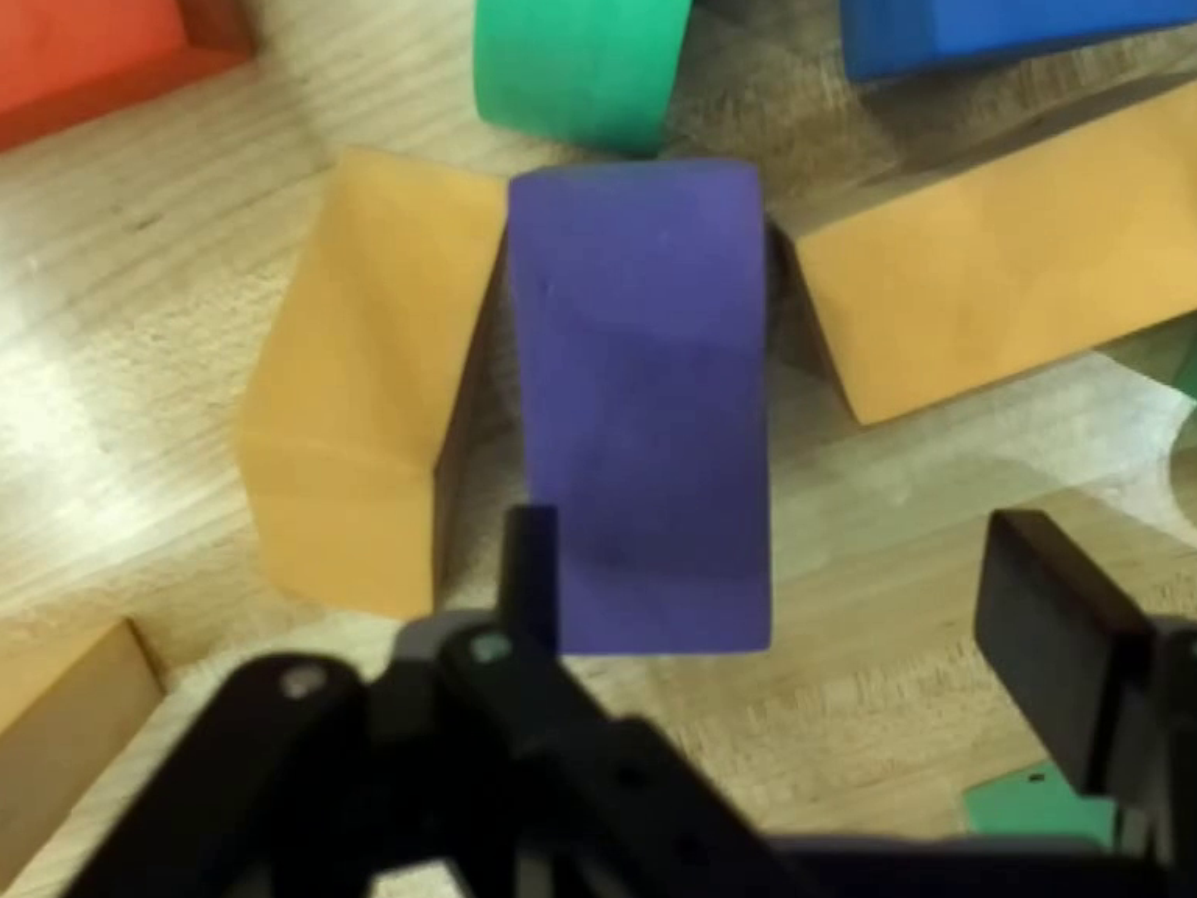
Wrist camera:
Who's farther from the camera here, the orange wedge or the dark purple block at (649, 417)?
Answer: orange wedge
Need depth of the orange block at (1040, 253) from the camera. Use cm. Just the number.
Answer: 20.1
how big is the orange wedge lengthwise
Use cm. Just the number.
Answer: 9.9
